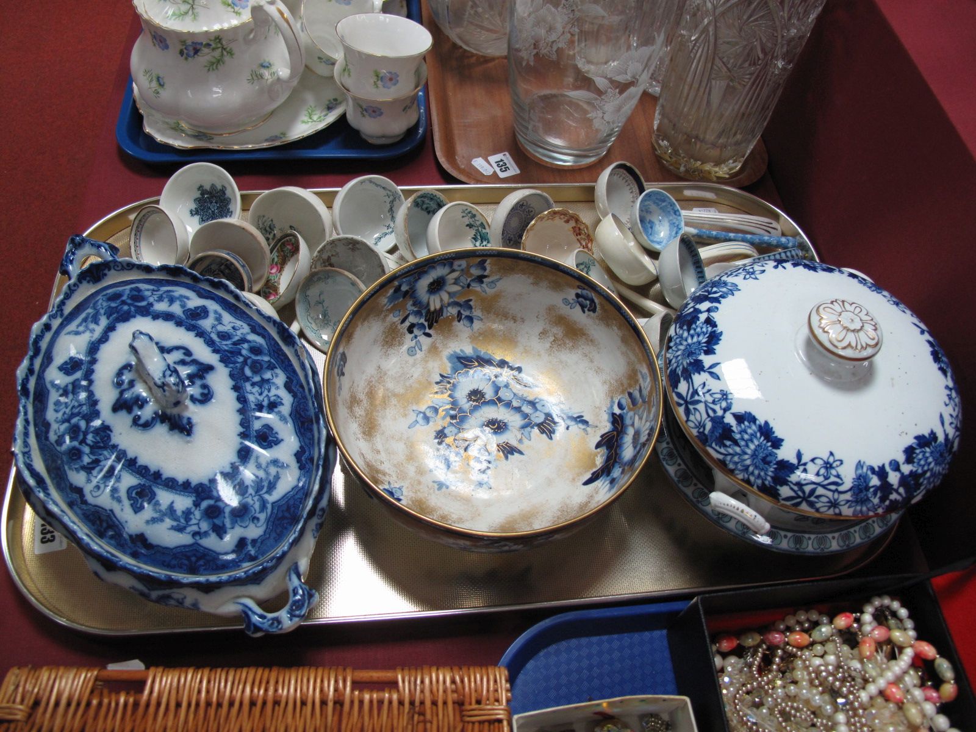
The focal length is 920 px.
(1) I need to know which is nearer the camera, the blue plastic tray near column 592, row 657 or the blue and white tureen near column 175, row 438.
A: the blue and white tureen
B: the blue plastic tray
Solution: A
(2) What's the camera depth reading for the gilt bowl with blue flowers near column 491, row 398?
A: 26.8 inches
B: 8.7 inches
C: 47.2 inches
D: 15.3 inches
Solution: A
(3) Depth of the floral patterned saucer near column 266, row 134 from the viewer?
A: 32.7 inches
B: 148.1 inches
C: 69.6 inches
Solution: A
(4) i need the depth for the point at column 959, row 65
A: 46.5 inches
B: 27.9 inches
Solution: B
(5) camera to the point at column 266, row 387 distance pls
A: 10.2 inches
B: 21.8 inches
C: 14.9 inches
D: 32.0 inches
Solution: B
